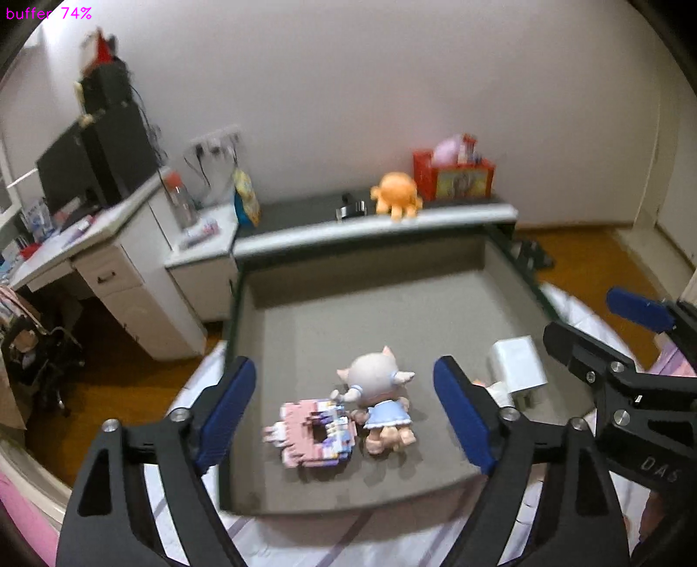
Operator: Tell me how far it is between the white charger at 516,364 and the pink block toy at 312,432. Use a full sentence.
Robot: Going straight from the white charger at 516,364 to the pink block toy at 312,432 covers 6.8 in.
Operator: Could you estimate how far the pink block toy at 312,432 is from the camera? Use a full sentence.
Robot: From the lens, the pink block toy at 312,432 is about 6.8 in away.
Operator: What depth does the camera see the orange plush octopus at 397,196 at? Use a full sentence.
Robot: From the viewpoint of this photo, the orange plush octopus at 397,196 is 36.2 in away.
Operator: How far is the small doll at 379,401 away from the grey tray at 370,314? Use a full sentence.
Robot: The 3D distance between the small doll at 379,401 and the grey tray at 370,314 comes to 4.2 in.
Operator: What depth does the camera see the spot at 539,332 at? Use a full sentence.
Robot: The z-distance from the camera to the spot at 539,332 is 7.5 in.
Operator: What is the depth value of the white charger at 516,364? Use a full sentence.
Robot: The camera sees the white charger at 516,364 at a depth of 7.3 in.
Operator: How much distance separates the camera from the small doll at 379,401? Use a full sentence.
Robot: The depth of the small doll at 379,401 is 7.0 in.
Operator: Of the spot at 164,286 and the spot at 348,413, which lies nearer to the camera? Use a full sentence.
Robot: Of the spot at 164,286 and the spot at 348,413, the lower depth value goes to the spot at 348,413.
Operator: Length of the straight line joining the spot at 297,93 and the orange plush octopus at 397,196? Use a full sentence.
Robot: The straight-line distance between the spot at 297,93 and the orange plush octopus at 397,196 is 22.9 in.
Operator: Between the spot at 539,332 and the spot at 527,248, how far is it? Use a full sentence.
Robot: The vector from the spot at 527,248 to the spot at 539,332 has a length of 59.8 in.
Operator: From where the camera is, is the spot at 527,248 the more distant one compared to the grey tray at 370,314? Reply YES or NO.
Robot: YES.
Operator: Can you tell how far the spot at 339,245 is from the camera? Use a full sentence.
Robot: The range from the camera to the spot at 339,245 is 10.7 in.
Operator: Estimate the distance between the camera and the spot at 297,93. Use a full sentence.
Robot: The distance from the camera to the spot at 297,93 is 33.5 in.
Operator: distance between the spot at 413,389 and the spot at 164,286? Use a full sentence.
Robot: As the crow flies, the spot at 413,389 to the spot at 164,286 is 39.5 in.
